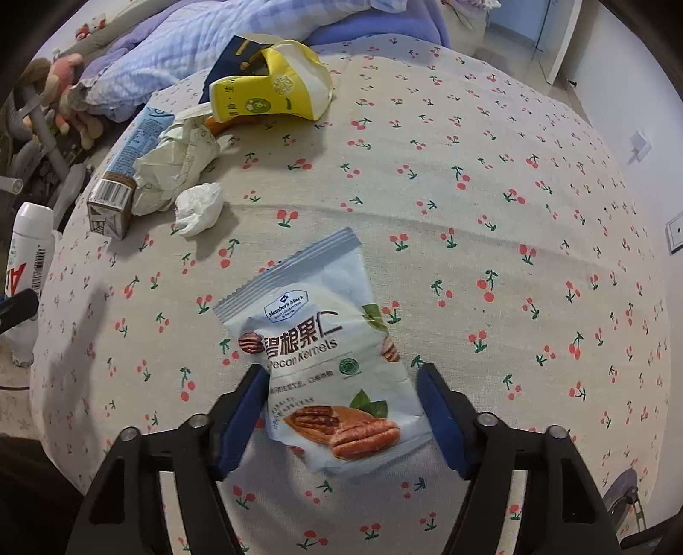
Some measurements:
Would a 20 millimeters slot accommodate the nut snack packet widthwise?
No.
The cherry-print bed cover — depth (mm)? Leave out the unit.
134
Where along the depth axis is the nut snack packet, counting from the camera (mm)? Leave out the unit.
95
